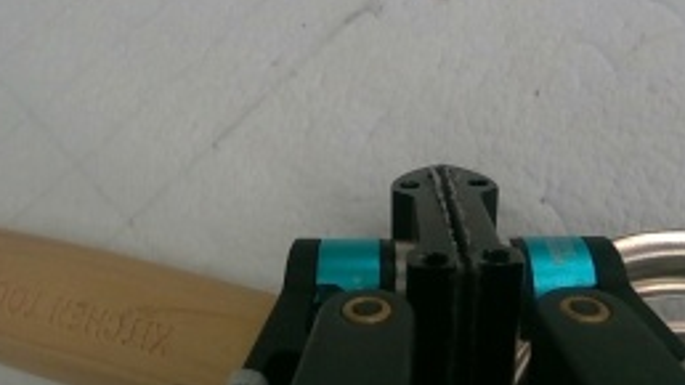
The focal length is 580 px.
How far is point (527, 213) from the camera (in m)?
0.111
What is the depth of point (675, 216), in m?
0.107
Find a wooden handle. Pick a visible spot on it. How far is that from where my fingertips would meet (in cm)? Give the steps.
Where the fingertips would meet: pixel (424, 229), depth ≈ 11.2 cm
Wooden handle: pixel (112, 322), depth ≈ 10.1 cm
Ahead = object depth - fingertip depth = 10.1 - 11.2 = -1.1 cm
Right of the fingertips ≈ -5.6 cm
Down from the fingertips ≈ 1.6 cm
Total distance = sqrt(ahead^2 + right^2 + down^2) = sqrt((-1.1)^2 + (-5.6)^2 + 1.6^2) = 5.9 cm
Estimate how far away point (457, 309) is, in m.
0.075
